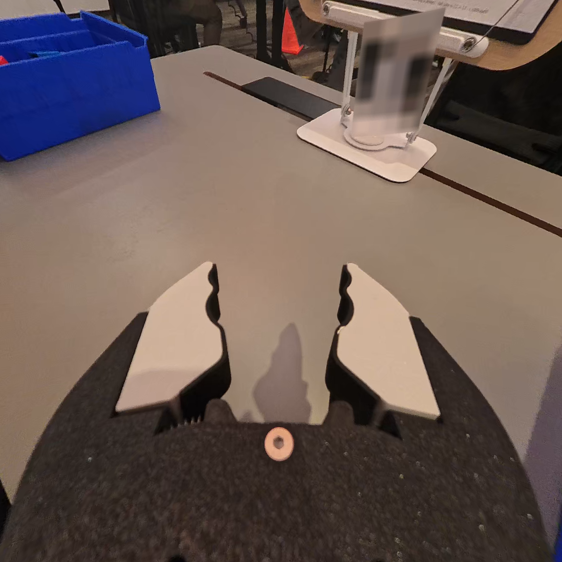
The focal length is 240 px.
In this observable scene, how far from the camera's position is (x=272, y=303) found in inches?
9.80

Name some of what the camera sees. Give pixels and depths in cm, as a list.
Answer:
- bare grey table (212,212): 31.7 cm
- blue bin (73,88): 35.1 cm

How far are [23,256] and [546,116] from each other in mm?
1382

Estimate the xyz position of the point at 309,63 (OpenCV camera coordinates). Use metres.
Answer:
(0.351, -2.639, 2.867)

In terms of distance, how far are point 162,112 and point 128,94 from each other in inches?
2.38

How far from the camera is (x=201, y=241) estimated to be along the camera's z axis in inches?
11.41

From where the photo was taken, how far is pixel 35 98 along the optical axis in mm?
329

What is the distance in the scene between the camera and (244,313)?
24.1 cm

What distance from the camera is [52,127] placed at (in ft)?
1.189

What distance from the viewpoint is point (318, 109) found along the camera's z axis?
1.658ft

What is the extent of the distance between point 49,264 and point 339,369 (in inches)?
13.21

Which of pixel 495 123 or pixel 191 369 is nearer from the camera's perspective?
pixel 191 369

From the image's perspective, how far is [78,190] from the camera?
327 millimetres

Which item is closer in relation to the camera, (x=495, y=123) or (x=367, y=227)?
(x=367, y=227)

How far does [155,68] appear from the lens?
22.71 inches

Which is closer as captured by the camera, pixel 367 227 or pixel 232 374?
pixel 232 374

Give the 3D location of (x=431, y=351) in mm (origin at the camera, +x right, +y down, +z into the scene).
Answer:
(48, 23, 75)

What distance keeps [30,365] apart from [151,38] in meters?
1.406
